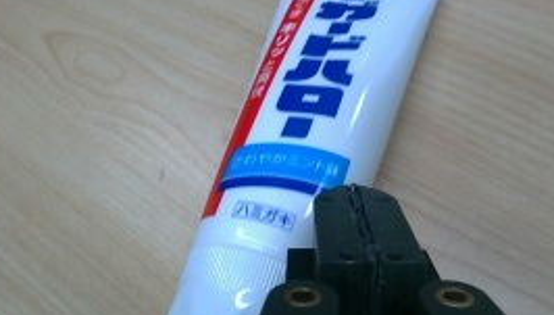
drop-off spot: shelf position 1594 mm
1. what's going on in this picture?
a white tube with blue japanese lettering and a red stripe is lying on a light wood surface, with a black gripper in front of it.
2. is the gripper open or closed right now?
it looks closed
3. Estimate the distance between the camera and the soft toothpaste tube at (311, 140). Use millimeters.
132 mm.
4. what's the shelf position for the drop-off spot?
the drop-off spot is at shelf position 1594 mm.
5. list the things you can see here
toothpaste tube, black gripper, wooden surface
